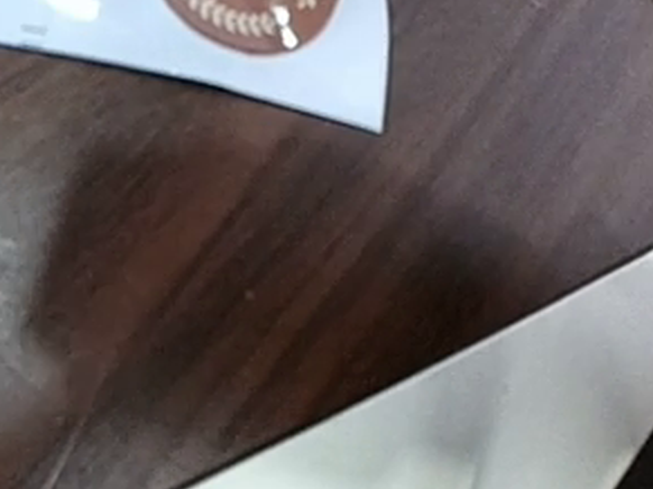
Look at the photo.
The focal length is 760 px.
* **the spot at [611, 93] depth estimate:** 15.4cm
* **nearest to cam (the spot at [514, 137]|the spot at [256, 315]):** the spot at [256, 315]
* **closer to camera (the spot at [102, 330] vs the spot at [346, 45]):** the spot at [102, 330]
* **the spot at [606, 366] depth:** 13.6cm
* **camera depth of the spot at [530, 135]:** 13.7cm
